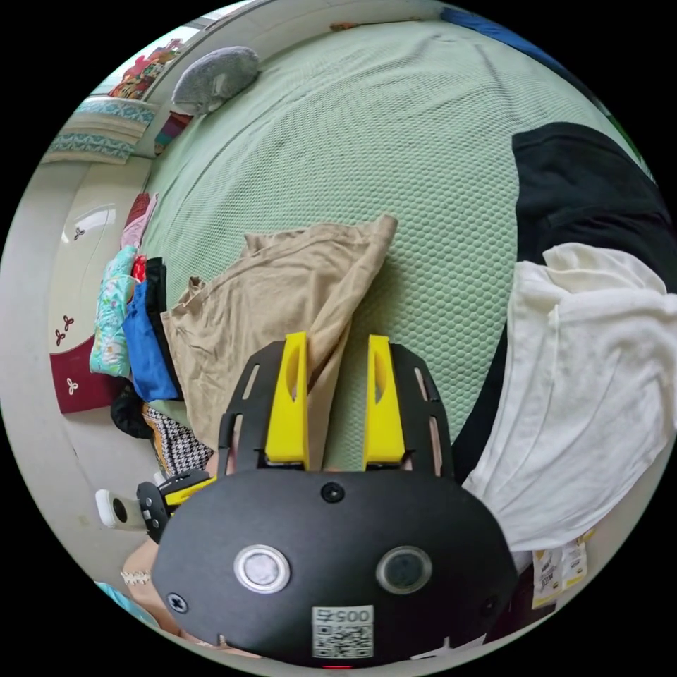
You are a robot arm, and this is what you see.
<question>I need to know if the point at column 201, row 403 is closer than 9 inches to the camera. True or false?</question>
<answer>False</answer>
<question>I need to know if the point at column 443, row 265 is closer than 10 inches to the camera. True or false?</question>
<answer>True</answer>
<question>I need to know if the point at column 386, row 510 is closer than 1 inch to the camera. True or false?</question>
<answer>False</answer>
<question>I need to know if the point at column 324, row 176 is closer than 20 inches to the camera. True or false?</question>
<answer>True</answer>
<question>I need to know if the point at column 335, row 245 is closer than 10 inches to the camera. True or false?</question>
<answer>True</answer>
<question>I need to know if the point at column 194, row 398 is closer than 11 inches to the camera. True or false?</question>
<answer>False</answer>
